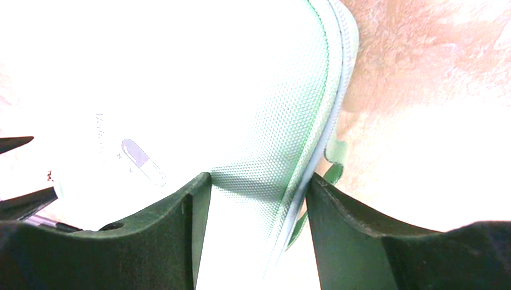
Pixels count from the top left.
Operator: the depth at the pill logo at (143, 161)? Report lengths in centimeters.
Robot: about 16.7cm
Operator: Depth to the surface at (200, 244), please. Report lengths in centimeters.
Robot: about 12.5cm
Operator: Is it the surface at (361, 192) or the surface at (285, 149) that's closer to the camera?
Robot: the surface at (285, 149)
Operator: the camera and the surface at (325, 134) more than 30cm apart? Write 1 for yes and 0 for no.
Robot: 0
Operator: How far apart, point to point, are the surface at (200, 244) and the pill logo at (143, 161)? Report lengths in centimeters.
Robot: about 7.3cm
